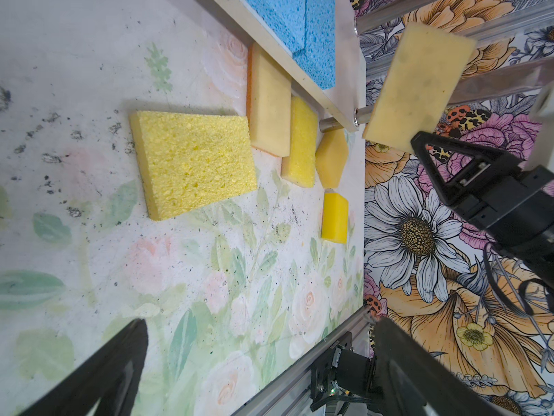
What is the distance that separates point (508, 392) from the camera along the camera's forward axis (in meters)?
0.594

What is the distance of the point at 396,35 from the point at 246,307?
81.5 centimetres

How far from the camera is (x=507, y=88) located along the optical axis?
31.1 centimetres

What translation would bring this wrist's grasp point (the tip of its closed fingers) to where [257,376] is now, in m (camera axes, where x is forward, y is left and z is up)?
(0.200, 0.018, -0.147)

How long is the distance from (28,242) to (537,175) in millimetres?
370

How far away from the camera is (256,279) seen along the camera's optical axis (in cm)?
29.1

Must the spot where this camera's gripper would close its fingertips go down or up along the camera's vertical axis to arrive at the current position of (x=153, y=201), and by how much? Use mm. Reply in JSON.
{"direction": "up", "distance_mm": 52}

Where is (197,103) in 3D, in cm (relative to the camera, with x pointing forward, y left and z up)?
(21.8, 7.7, 9.4)

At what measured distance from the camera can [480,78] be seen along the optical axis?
1.057 feet

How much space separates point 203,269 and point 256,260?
0.080m

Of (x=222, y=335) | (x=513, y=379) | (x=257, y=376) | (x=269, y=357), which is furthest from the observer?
(x=513, y=379)

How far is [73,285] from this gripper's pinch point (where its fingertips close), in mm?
129

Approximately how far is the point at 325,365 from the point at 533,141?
2.275ft

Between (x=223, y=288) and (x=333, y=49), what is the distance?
0.295m

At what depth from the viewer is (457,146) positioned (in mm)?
259

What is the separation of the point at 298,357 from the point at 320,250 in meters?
0.171

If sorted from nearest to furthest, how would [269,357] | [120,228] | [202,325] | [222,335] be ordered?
[120,228], [202,325], [222,335], [269,357]

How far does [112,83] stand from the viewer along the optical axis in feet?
0.512

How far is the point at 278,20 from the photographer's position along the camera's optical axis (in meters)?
0.195

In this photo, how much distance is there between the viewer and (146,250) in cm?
17.9

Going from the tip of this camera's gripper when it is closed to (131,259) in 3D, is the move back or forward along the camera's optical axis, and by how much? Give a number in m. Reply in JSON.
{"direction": "forward", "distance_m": 0.074}

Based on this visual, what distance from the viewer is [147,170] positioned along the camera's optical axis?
0.166m

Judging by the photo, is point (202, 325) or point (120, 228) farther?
point (202, 325)

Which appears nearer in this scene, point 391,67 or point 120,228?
point 120,228

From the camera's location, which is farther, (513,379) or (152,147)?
(513,379)

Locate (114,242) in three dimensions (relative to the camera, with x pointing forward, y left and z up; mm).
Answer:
(159, 116, -23)

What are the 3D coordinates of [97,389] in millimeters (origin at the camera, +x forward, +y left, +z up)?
(66, 52, -49)
